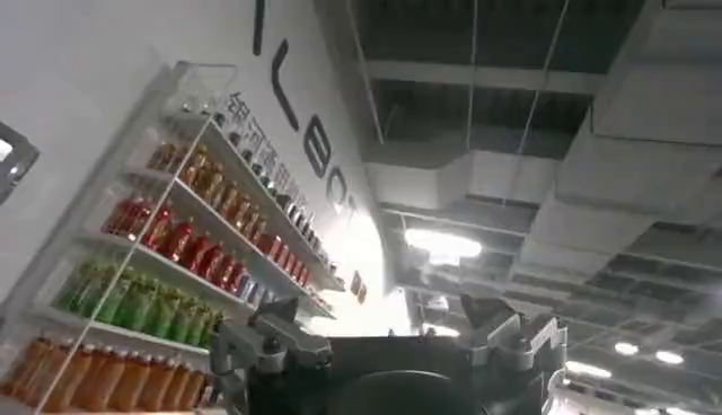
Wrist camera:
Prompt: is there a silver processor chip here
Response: no

Prompt: Depth of the ceiling at 508,135 from the viewer? Tell me briefly.
Response: The depth is 15.5 ft.

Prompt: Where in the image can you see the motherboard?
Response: I don't see any motherboard in this image.

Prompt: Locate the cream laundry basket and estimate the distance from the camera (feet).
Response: This image doesn't seem to have a cream laundry basket in it.

